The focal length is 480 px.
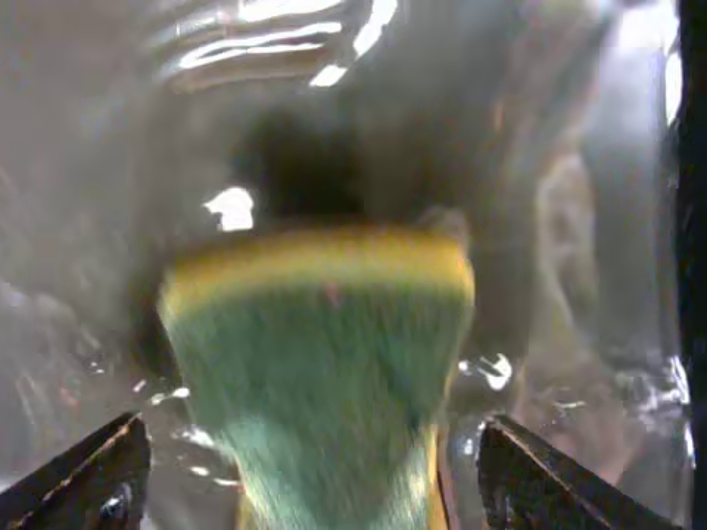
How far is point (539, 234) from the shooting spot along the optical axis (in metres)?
0.11

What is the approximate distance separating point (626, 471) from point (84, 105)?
5.93 inches

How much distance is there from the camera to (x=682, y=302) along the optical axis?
0.364ft

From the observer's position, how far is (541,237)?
0.11 m

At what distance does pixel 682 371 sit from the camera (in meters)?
0.12

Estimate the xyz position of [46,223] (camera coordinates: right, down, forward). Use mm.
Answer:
(-66, -9, 96)

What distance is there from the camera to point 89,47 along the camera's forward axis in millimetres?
89

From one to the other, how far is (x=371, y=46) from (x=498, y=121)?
1.16 inches

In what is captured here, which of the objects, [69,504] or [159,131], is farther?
[159,131]

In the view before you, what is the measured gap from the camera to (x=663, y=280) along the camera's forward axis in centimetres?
11.0

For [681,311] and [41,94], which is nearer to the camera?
[41,94]

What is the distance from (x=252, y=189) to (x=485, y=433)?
6.8 centimetres

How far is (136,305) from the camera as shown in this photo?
103mm

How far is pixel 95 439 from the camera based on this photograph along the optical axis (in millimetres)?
76

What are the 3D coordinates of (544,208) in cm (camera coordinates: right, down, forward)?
(4.0, -1.2, 10.4)

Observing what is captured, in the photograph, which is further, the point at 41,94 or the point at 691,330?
the point at 691,330

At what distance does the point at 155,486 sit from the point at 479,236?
99 mm

